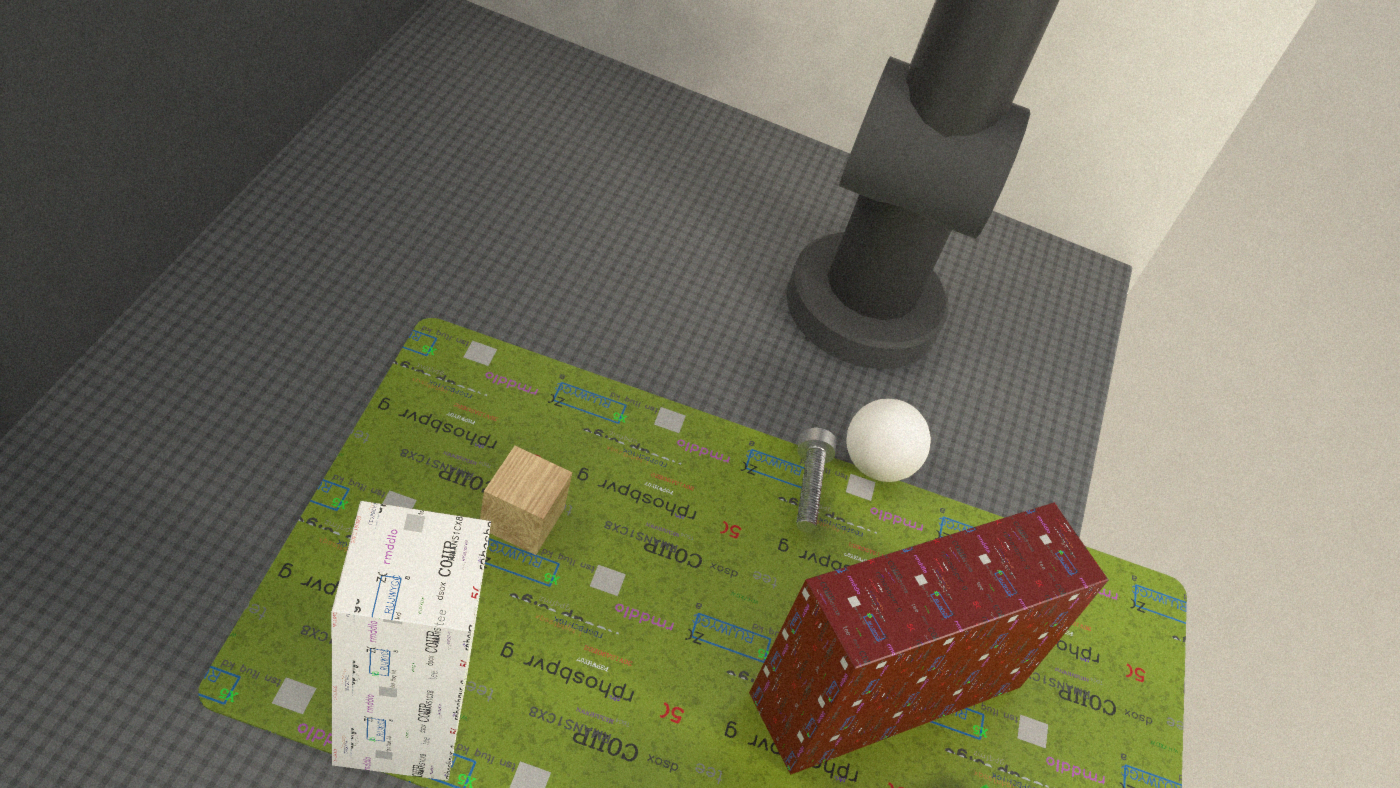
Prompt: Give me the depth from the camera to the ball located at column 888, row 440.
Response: 1041 mm.

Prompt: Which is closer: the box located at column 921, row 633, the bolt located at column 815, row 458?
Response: The box.

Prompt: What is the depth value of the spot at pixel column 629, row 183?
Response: 1260 mm.

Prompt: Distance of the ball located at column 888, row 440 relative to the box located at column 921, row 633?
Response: 248 mm.

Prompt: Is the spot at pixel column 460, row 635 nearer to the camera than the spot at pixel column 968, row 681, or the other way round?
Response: The spot at pixel column 460, row 635.

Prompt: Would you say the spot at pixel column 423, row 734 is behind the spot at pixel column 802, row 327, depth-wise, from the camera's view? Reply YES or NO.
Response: NO.

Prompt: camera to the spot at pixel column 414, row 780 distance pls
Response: 853 mm.

